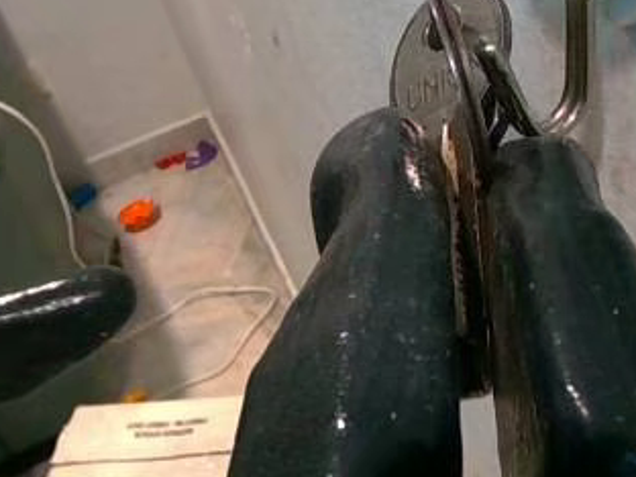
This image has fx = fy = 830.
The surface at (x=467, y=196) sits 9.3 cm from the camera.
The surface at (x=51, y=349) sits 20.8 cm from the camera.
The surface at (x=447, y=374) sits 6.4 cm from the camera.
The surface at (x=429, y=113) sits 10.3 cm from the camera.
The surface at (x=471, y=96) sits 10.0 cm from the camera.
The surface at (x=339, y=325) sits 6.6 cm from the camera.
